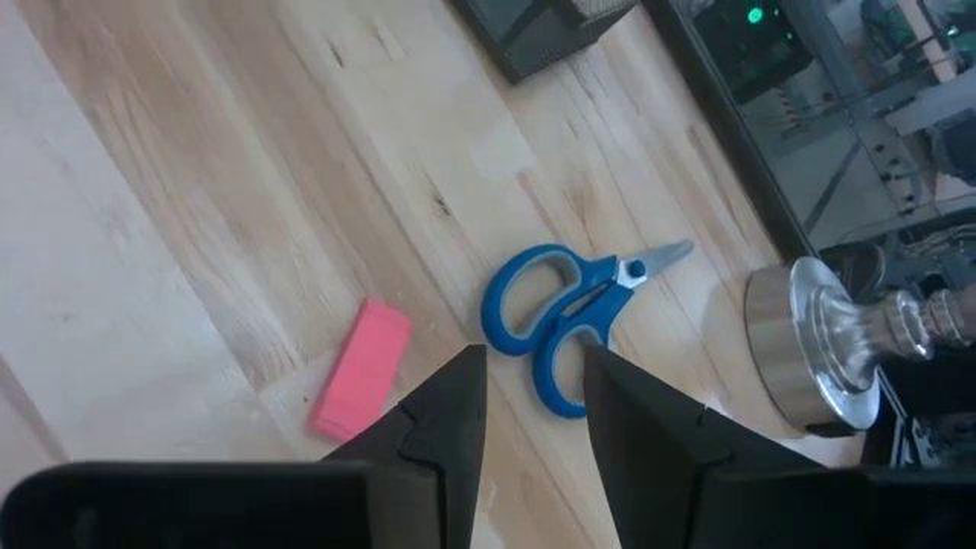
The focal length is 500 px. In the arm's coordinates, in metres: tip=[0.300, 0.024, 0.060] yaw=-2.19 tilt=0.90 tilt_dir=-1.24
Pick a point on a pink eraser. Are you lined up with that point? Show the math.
Pink eraser: pixel (346, 410)
Spot straight below the gripper: (387, 391)
Offset right in the image ~ -0.014 m
Offset up in the image ~ -0.006 m
Image right, in the arm's axes = (cos(yaw), sin(yaw)) = (cos(-2.19), sin(-2.19)) = (-0.580, -0.814)
Image up, in the arm's axes = (-sin(yaw), cos(yaw)) = (0.814, -0.580)
Move = offset right * image right + offset up * image up = -0.014 * (-0.580, -0.814) + (-0.006) * (0.814, -0.580) = (0.003, 0.015) m
New position = tip + move = (0.300, 0.024) + (0.003, 0.015) = (0.303, 0.039) m
Distance to move = sqrt(0.003**2 + 0.015**2) = 0.015 m
Lined up (within 0.02 m)? 0.015 < 0.02, so yes
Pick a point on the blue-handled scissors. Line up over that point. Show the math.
Blue-handled scissors: pixel (604, 279)
Spot straight below the gripper: (387, 391)
Offset right in the image ~ 0.114 m
Offset up in the image ~ 0.063 m
Image right, in the arm's axes = (cos(yaw), sin(yaw)) = (cos(-2.19), sin(-2.19)) = (-0.580, -0.814)
Image up, in the arm's axes = (-sin(yaw), cos(yaw)) = (0.814, -0.580)
Move = offset right * image right + offset up * image up = 0.114 * (-0.580, -0.814) + 0.063 * (0.814, -0.580) = (-0.015, -0.129) m
New position = tip + move = (0.300, 0.024) + (-0.015, -0.129) = (0.285, -0.105) m
Distance to move = sqrt((-0.015)**2 + (-0.129)**2) = 0.130 m
Lined up to begin with (within 0.02 m)? 0.130 >= 0.02, so no
